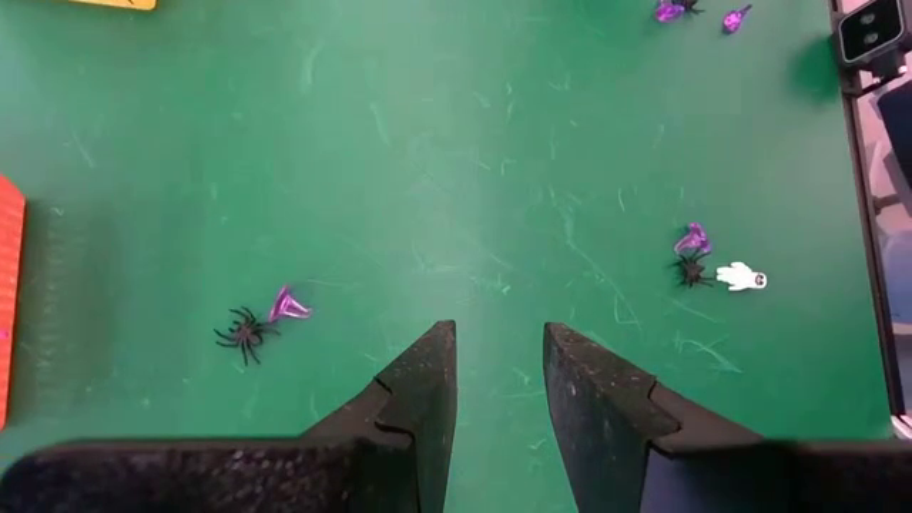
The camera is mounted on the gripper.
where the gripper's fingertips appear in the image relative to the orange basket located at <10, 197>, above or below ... below
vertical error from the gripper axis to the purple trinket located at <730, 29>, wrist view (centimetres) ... up: 10.7
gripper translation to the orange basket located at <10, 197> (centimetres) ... left: 24.5 / up: 0.5 / forward: 13.8
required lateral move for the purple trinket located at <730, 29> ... right
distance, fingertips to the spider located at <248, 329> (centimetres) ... 20.5
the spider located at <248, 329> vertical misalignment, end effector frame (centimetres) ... down: 7.2
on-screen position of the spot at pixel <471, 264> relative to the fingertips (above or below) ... above
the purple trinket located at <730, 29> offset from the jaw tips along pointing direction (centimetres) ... 32.6
